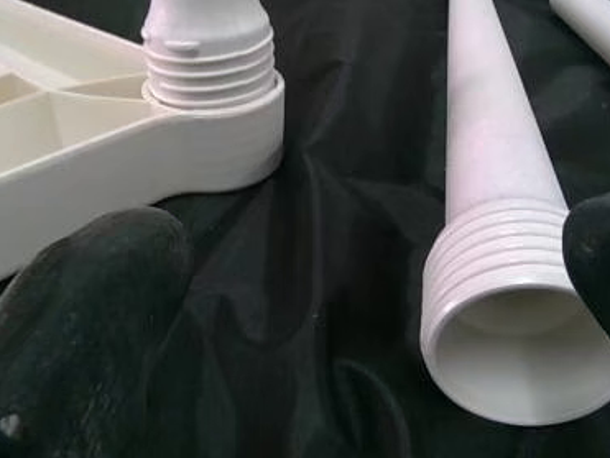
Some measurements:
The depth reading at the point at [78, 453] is 6.6 cm.
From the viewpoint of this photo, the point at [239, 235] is 22.8 cm away.
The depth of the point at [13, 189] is 19.7 cm.
